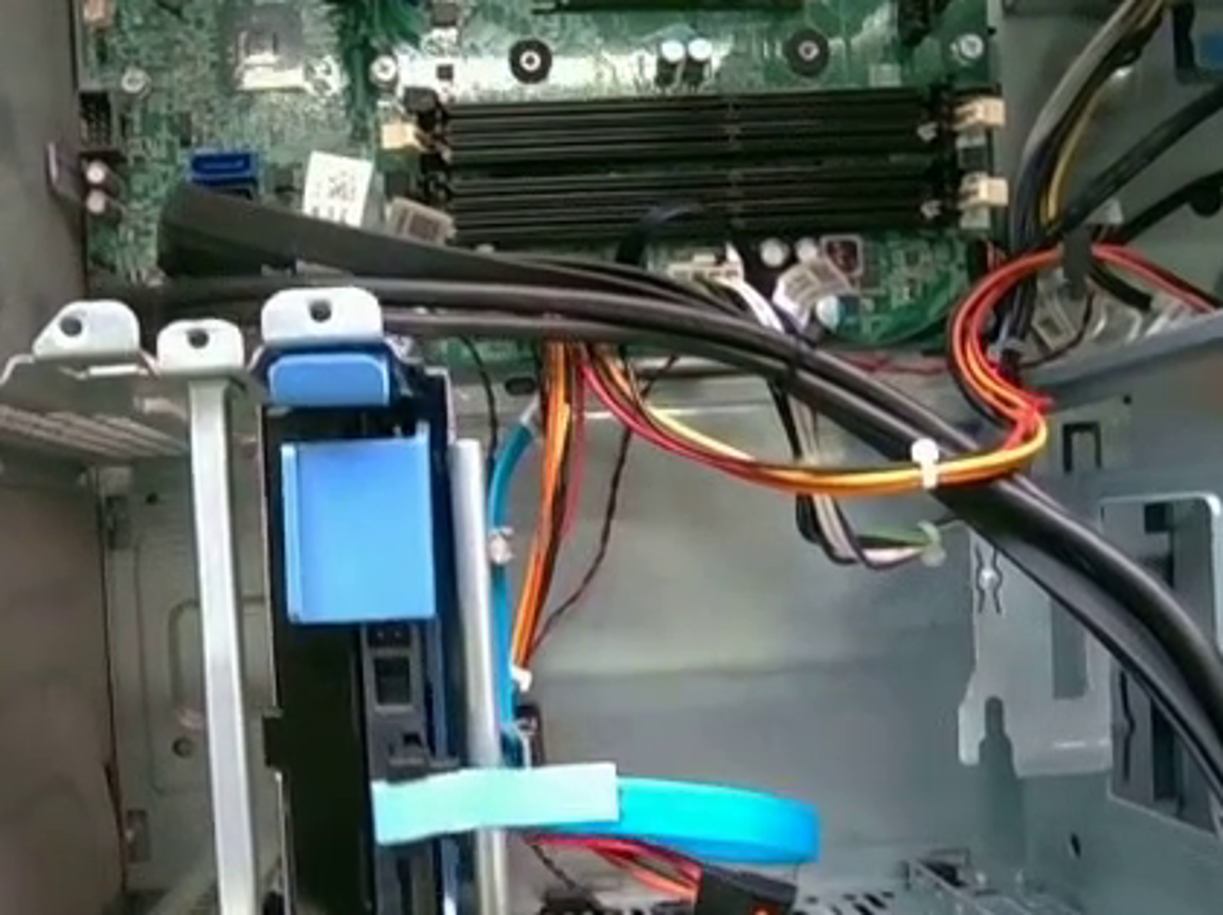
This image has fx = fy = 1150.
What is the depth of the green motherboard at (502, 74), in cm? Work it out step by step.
Physical span ≈ 24.5 cm
Edge pixels: (79, 74), (989, 74)
Span in pixels = 989 − 79 = 910 px
Depth = focal length × physical span ÷ span in pixels = 1150 × 24.5 ÷ 910 = 31.0 cm
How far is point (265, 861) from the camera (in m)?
0.176
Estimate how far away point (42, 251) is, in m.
0.273
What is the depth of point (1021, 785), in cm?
32.9
